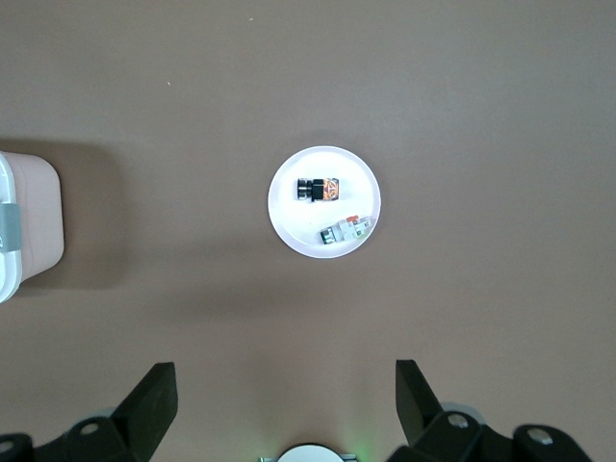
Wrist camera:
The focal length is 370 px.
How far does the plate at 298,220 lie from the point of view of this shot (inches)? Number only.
24.8

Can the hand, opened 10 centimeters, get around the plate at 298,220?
No

